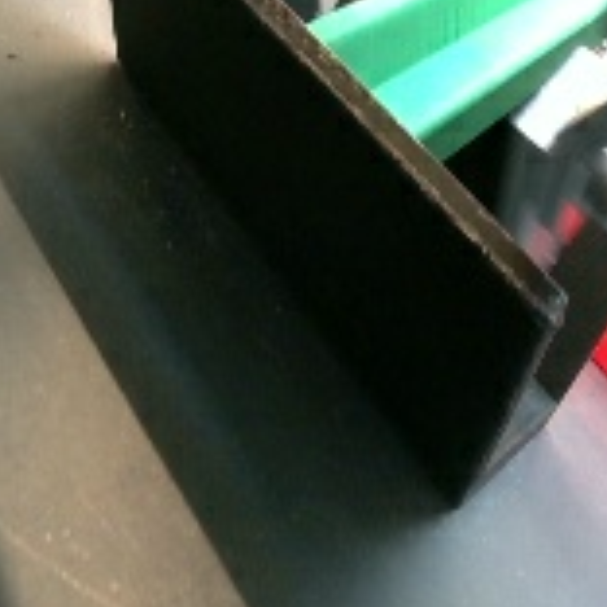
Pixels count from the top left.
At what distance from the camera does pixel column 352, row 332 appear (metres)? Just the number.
0.115
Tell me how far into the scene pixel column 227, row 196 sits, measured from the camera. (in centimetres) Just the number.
13.4
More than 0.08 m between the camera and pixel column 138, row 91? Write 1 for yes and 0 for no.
1
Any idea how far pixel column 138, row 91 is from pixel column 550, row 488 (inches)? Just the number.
4.9
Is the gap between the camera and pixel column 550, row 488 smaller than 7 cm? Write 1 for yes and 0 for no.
0
